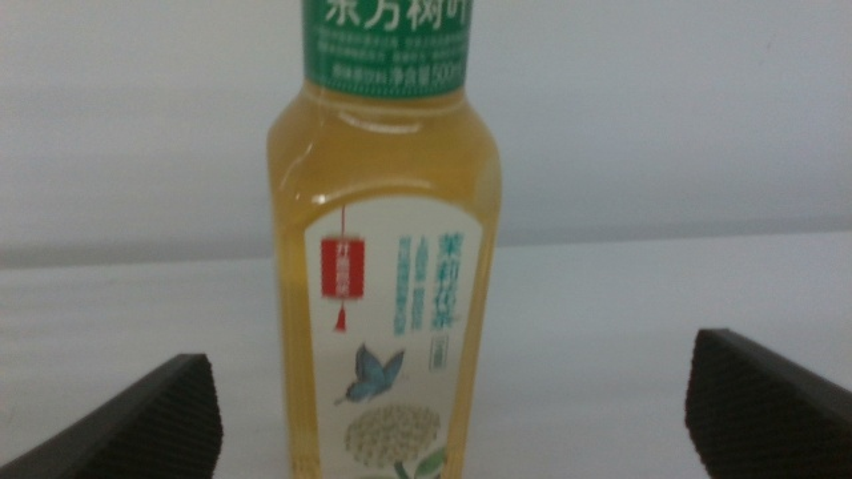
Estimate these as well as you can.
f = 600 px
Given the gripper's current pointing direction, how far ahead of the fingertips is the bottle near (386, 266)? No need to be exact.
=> Roughly 3 centimetres
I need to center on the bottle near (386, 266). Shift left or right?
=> Left
